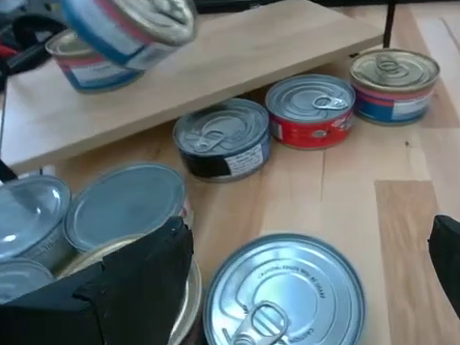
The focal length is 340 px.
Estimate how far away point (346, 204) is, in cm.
26.6
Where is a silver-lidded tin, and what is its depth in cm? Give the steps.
Pixel: (282, 297)
Edge pixels: (207, 296), (364, 296)
Apparent span = 364 − 207 = 157 px
True span ≈ 8.4 cm
Distance from the camera = focal length × true span ÷ apparent span = 340 × 8.4 ÷ 157 = 18.2 cm
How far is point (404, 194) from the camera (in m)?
0.269
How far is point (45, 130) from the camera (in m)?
0.299
